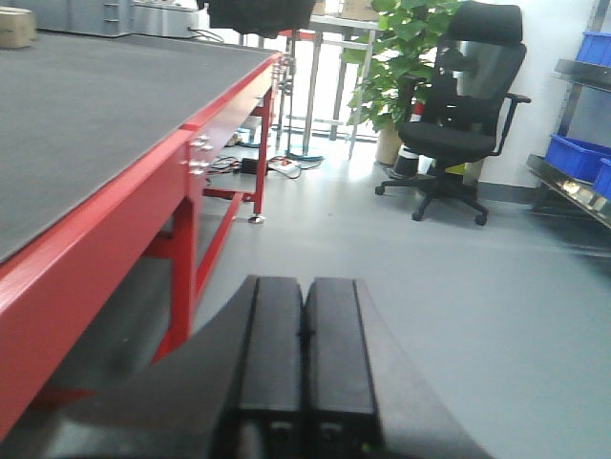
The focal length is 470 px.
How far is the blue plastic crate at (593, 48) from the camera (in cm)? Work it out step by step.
Physical size ~ 16.0 cm
Edge pixels: (593, 63), (595, 33)
Apparent size = sqrt((595 - 593)**2 + (63 - 33)**2) = 30 px
Depth = focal length * physical size / apparent size = 470 * 16.0 / 30 = 250.7 cm
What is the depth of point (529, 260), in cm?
234.6
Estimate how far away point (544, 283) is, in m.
2.136
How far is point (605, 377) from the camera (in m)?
1.553
